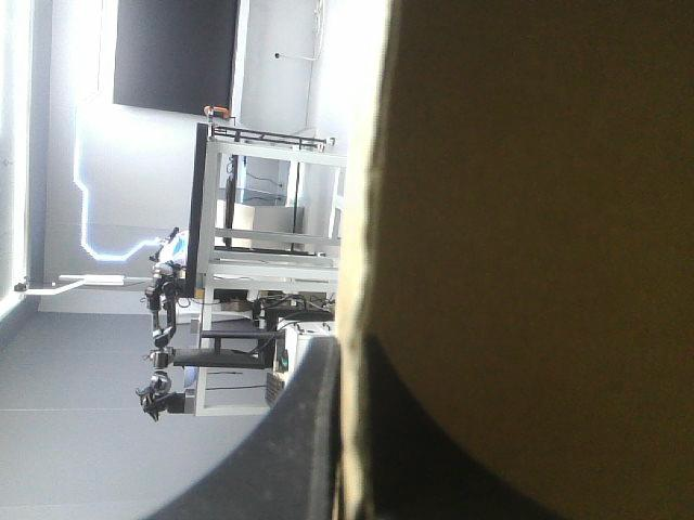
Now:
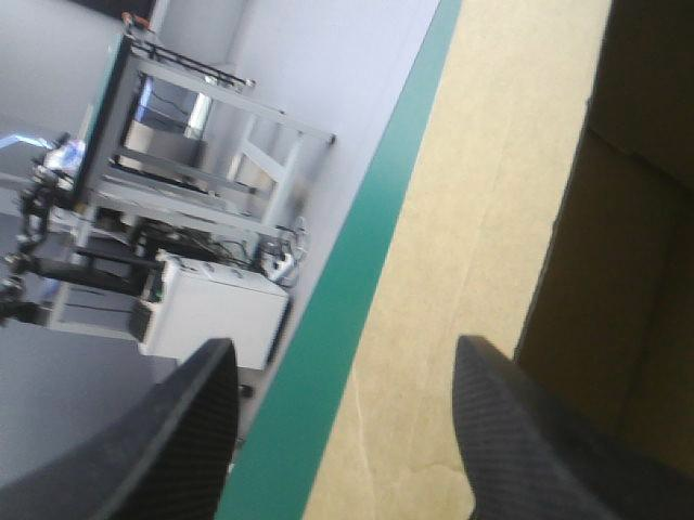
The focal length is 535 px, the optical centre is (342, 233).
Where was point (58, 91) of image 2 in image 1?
[169, 196]
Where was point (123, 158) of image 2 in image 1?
[233, 240]
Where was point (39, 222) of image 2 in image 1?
[167, 315]
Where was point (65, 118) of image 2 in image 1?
[177, 215]
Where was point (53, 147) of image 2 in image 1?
[166, 243]
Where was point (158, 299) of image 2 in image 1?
[285, 368]
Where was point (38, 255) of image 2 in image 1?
[174, 346]
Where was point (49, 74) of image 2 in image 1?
[159, 183]
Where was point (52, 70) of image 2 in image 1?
[161, 179]
